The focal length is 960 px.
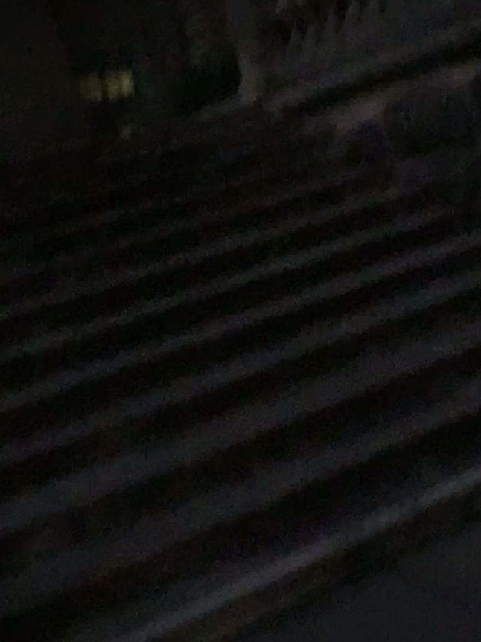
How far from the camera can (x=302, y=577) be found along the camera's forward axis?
309 cm

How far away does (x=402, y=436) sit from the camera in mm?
3632

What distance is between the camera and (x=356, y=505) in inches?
136

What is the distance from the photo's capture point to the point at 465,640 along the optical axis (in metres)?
2.52

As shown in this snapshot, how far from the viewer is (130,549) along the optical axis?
3.21 meters
